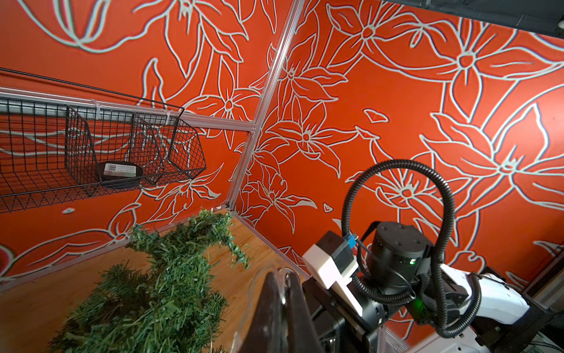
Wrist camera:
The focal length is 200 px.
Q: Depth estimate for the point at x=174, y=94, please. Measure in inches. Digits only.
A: 21.6
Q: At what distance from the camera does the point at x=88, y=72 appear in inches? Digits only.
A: 15.4
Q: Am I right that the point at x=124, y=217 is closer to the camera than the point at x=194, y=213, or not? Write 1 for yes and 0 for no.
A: 1
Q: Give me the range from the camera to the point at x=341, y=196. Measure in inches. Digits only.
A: 30.0
